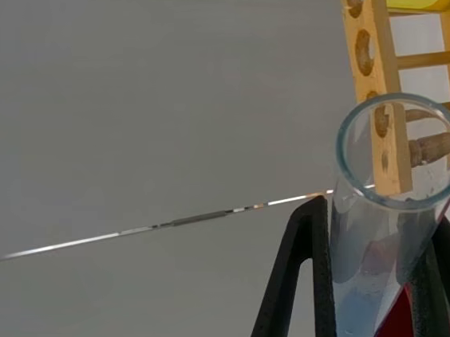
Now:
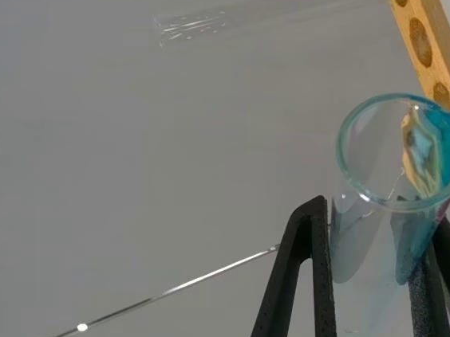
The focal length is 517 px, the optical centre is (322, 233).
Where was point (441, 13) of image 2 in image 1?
[388, 32]
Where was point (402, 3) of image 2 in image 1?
[354, 14]
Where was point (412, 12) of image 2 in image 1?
[363, 24]
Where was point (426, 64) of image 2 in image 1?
[365, 73]
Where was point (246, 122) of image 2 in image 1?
[167, 92]
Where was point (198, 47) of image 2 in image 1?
[132, 5]
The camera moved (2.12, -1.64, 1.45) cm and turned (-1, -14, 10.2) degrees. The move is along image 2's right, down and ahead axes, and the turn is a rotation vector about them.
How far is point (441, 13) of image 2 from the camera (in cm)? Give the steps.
Same point in image 1: (388, 32)
Lens distortion: small
Corrected for the turn = (388, 32) rotated by (1, 14, -10.2) degrees = (482, -11)
Parallax in x = 482 - 441 = 41 px
Pixels from centre = 482 - 322 = 160 px
Depth = (focal length × move right - pixels from centre × move ahead) / parallax = (517 × 2.12 - 160 × 1.45) / 41 = (1096.04 - 232) / 41 = 864.04 / 41 = 21.1 cm
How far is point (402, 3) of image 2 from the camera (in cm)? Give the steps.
Same point in image 1: (354, 14)
Lens distortion: small
Corrected for the turn = (354, 14) rotated by (1, 14, -10.2) degrees = (442, -19)
Parallax in x = 442 - 402 = 40 px
Pixels from centre = 442 - 322 = 120 px
Depth = (focal length × move right - pixels from centre × move ahead) / parallax = (517 × 2.12 - 120 × 1.45) / 40 = (1096.04 - 174) / 40 = 922.04 / 40 = 23.1 cm
